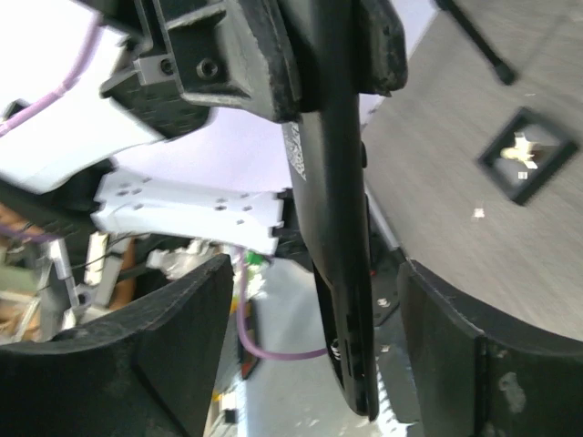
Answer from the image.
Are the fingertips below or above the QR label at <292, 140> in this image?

Below.

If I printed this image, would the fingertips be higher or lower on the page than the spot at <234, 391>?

Higher.

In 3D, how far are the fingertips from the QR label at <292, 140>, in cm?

Approximately 7cm.

